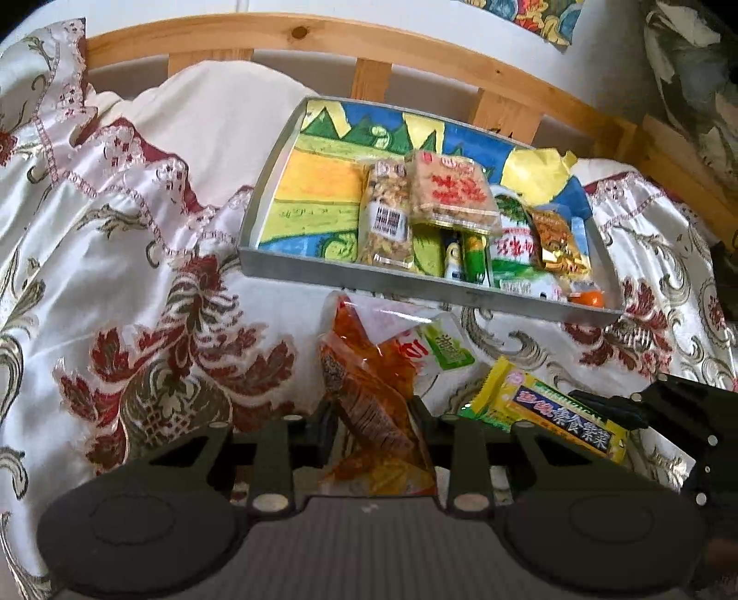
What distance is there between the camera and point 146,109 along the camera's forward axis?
0.246 metres

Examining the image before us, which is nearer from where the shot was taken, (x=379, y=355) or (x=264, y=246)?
(x=379, y=355)

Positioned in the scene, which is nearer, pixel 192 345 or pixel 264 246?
pixel 192 345

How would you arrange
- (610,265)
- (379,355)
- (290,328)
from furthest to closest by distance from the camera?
(610,265) > (290,328) > (379,355)

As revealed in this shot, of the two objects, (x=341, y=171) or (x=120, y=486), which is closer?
(x=120, y=486)

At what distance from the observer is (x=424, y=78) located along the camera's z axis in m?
0.397

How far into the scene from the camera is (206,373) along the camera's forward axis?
18.6cm

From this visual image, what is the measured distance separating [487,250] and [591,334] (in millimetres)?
131

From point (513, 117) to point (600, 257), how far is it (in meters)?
0.282

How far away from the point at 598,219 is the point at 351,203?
33.5 centimetres

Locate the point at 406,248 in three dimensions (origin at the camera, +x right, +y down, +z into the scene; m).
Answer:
(0.026, -0.055, 0.253)

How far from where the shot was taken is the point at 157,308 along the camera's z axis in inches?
7.94

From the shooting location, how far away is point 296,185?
1.003 feet

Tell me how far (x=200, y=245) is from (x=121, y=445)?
0.519 feet

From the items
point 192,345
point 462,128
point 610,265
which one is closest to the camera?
point 192,345

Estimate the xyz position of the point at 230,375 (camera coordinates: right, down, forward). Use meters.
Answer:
(-0.084, 0.032, 0.189)

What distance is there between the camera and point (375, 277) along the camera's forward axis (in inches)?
9.57

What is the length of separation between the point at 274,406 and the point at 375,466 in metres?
0.085

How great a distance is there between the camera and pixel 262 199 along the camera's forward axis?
271 millimetres

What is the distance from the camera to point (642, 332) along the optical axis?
0.265 m

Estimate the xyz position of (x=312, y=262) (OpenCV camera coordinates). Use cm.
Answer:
(-4.2, -4.1, 23.6)

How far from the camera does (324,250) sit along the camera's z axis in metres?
0.276
